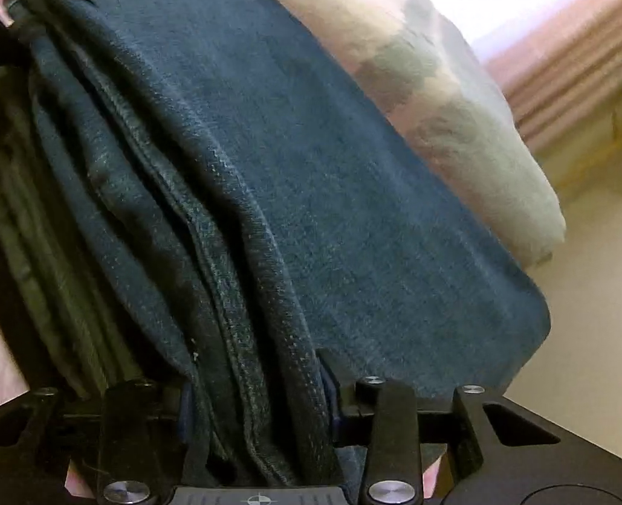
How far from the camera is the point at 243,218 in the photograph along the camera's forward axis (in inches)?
5.07

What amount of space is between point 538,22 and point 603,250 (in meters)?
0.739

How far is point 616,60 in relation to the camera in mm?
999

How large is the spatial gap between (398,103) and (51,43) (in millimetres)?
441

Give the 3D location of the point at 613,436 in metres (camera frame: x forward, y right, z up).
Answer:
(0.867, 0.765, -0.448)

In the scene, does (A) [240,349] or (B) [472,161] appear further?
(B) [472,161]

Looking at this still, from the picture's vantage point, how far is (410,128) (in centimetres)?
54.8

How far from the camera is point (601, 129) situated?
3.898 ft

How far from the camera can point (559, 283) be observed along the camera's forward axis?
4.523 ft

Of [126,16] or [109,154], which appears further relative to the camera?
[126,16]

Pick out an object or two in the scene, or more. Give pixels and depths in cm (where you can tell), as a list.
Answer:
- pale striped pillow (430, 77): 52.3 cm
- grey garment (17, 222): 19.0 cm
- jeans (291, 173)

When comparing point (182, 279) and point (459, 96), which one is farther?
point (459, 96)

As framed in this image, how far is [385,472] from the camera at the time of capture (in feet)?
0.210

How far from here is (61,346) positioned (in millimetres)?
181

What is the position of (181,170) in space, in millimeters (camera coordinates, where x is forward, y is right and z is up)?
(133, -39, 25)

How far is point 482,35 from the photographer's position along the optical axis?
120.6cm

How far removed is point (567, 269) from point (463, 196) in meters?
1.060

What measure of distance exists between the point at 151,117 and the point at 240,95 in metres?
0.113
